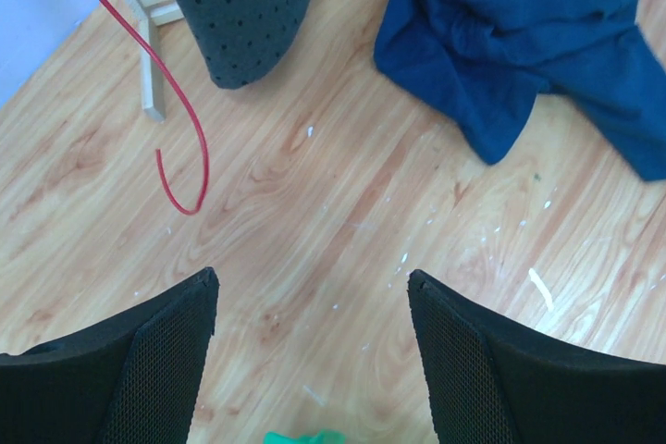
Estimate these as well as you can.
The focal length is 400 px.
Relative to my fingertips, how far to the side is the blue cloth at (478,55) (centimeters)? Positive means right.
14.4

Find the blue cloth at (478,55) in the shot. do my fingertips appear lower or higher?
lower

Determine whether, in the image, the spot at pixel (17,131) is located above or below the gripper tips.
above

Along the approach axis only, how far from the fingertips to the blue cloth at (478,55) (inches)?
10.5

